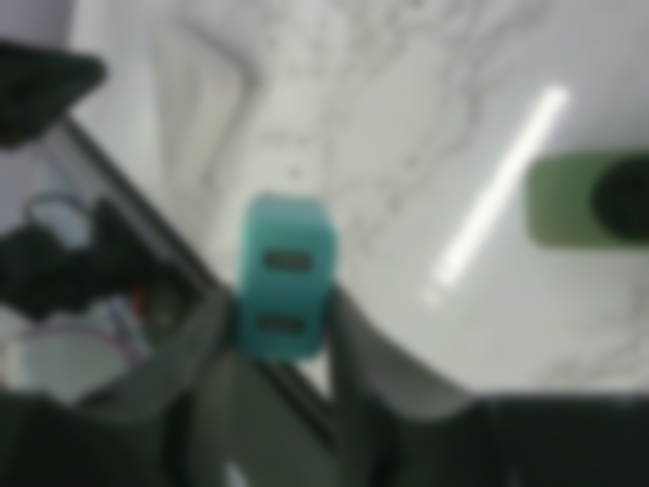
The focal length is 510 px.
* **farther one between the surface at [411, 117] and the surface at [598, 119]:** The surface at [411, 117]
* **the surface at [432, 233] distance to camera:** 12.9 in
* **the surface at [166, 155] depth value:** 17.7 in
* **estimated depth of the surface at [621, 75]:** 9.9 in
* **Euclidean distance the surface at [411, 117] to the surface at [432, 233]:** 3.0 in
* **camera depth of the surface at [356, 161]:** 14.0 in
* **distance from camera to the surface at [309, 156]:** 15.1 in
